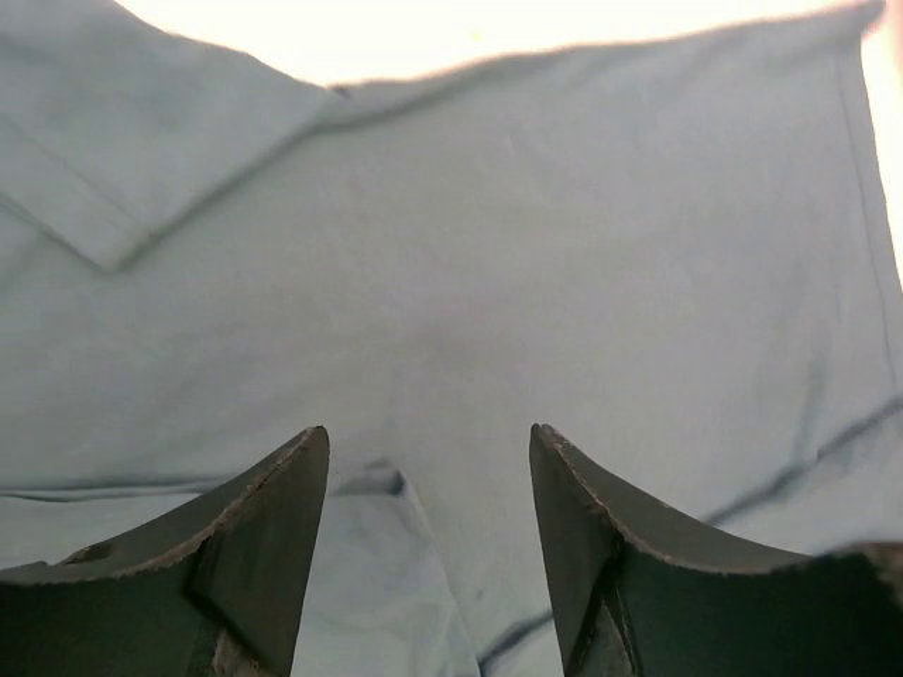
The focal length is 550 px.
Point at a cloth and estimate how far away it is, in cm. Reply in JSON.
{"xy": [622, 246], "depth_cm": 31.9}
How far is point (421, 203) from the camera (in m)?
0.28
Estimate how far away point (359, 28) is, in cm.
26.4
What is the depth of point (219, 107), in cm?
24.1
